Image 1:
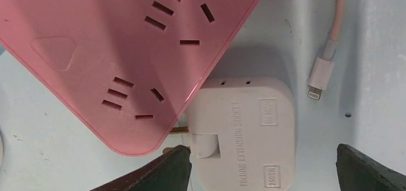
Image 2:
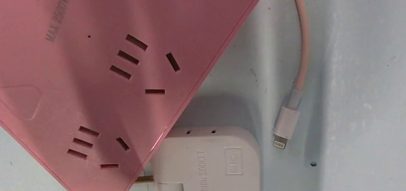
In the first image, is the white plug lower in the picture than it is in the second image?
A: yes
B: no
B
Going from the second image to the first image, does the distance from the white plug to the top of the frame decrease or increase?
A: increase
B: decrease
B
